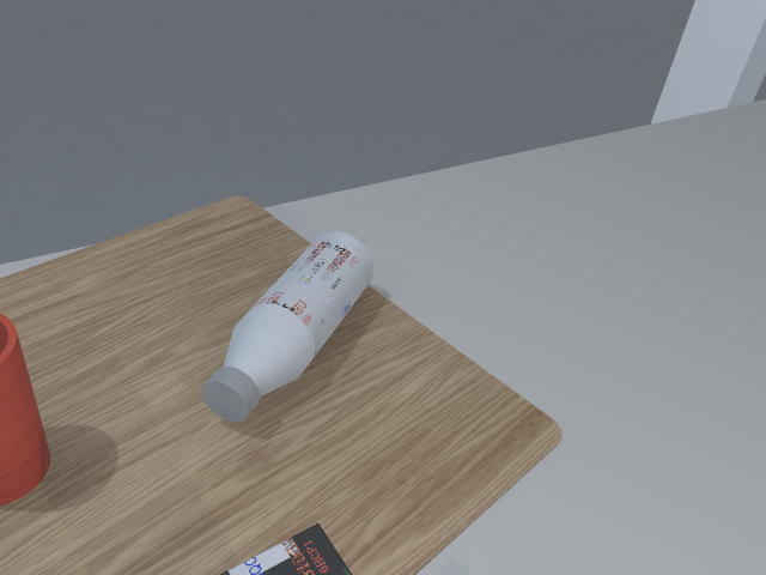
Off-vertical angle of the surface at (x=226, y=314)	90 degrees
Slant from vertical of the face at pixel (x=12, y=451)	2 degrees
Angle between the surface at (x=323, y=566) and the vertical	90 degrees
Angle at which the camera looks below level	38 degrees
